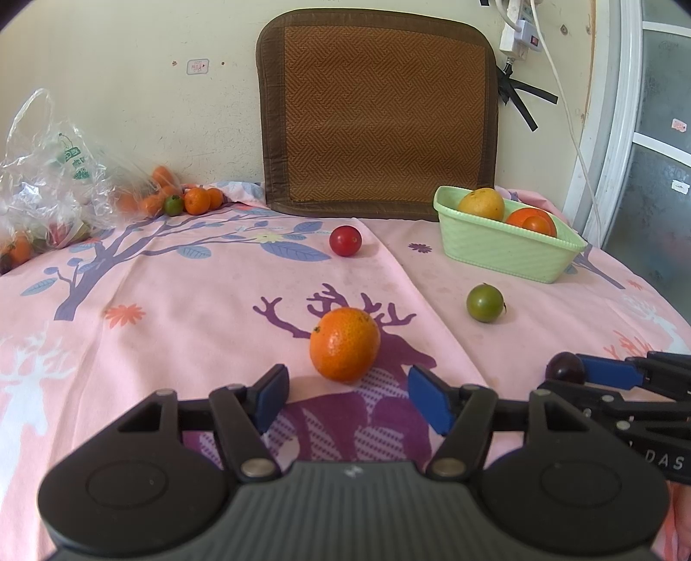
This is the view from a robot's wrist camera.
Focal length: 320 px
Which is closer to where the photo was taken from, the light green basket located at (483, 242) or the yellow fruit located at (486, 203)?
The light green basket.
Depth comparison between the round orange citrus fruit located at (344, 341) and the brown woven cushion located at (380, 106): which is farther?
The brown woven cushion.
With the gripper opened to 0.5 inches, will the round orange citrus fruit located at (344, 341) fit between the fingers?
No.
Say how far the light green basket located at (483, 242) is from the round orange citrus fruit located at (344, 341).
8.2 inches.
